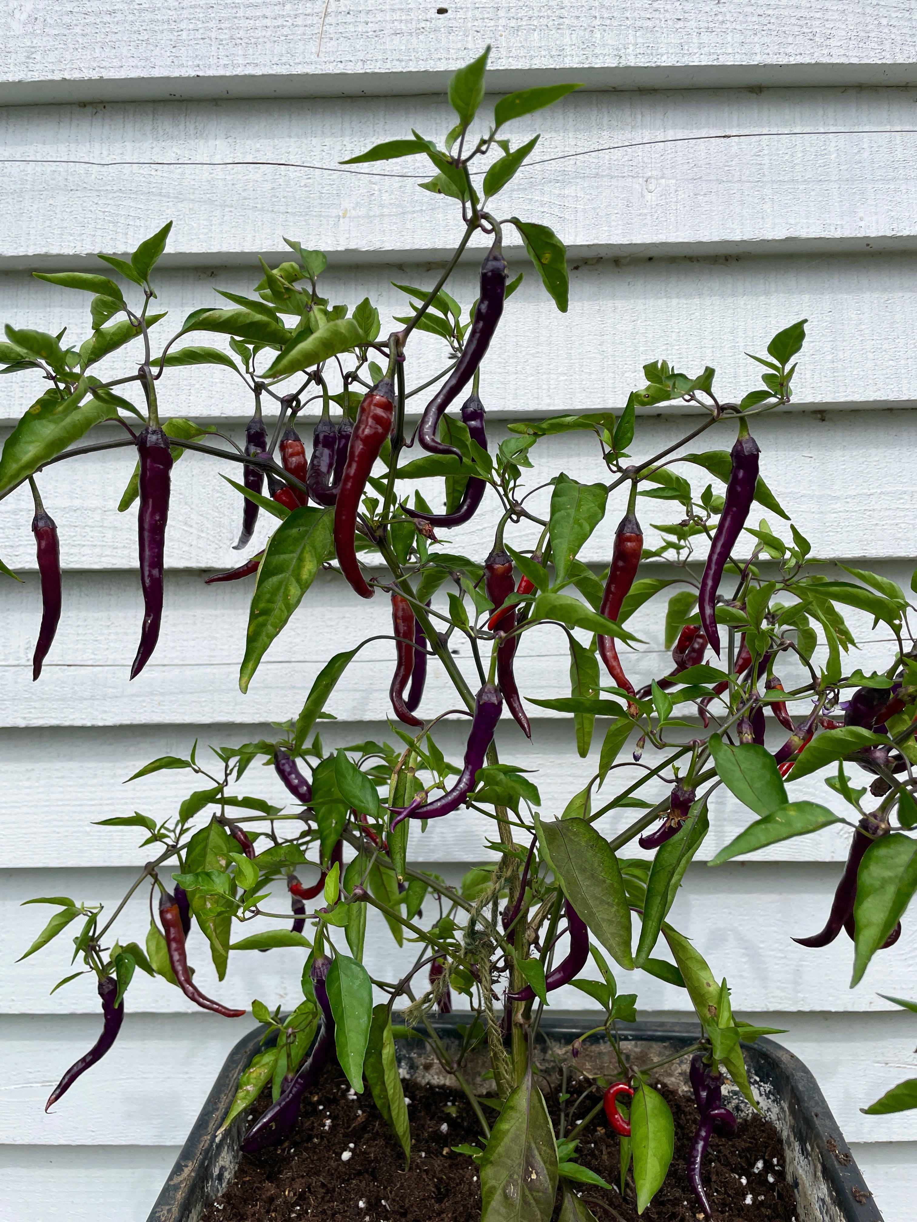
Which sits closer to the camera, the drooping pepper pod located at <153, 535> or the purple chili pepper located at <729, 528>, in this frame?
The drooping pepper pod.
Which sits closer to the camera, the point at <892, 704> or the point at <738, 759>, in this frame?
The point at <738, 759>.
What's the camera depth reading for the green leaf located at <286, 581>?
445 mm.
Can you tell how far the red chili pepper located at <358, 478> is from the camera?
437 mm.
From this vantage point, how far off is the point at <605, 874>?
475 mm.
